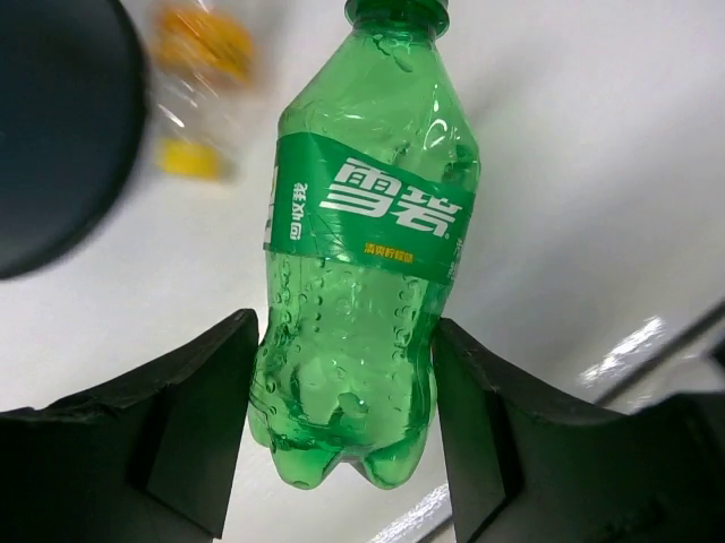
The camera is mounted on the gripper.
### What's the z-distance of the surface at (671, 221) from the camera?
26.3 centimeters, roughly.

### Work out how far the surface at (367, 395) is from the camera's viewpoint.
The camera is 11.3 centimeters from the surface at (367, 395).

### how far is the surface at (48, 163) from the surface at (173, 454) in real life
About 21.8 centimeters.

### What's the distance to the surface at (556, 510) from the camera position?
The depth is 6.2 centimeters.

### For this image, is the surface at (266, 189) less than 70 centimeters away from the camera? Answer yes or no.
yes

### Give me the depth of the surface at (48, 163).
Close to 23.1 centimeters.

